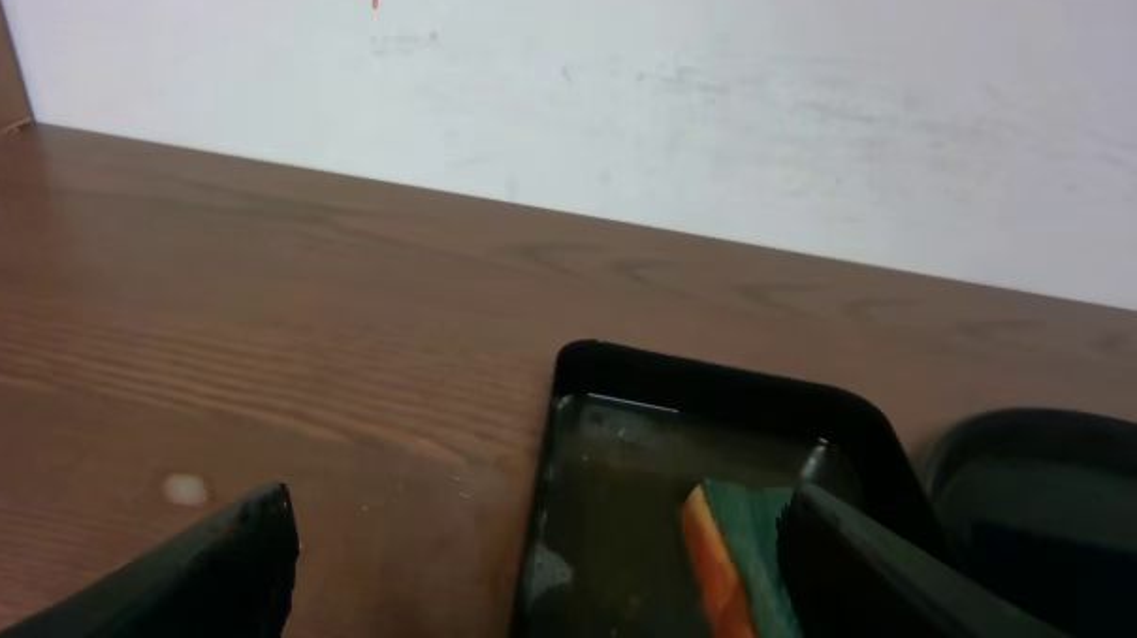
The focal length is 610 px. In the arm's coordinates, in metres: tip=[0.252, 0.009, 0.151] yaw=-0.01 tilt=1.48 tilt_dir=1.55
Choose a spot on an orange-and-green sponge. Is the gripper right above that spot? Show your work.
Orange-and-green sponge: pixel (733, 554)
Spot straight below the gripper: below the picture
Error right in the picture ≈ 0.104 m
Error up in the picture ≈ 0.102 m
Picture right, in the arm's axes = (cos(yaw), sin(yaw)) = (cos(-0.01), sin(-0.01)) = (1.000, -0.010)
Picture up, in the arm's axes = (-sin(yaw), cos(yaw)) = (0.010, 1.000)
Move = error right × picture right + error up × picture up = 0.104 × (1.000, -0.010) + 0.102 × (0.010, 1.000) = (0.105, 0.101) m
New position = tip + move = (0.252, 0.009) + (0.105, 0.101) = (0.357, 0.110) m
Length of the move = √(0.105² + 0.101²) = 0.146 m
Lined up (within 0.02 m)? 0.146 ≥ 0.02, so no
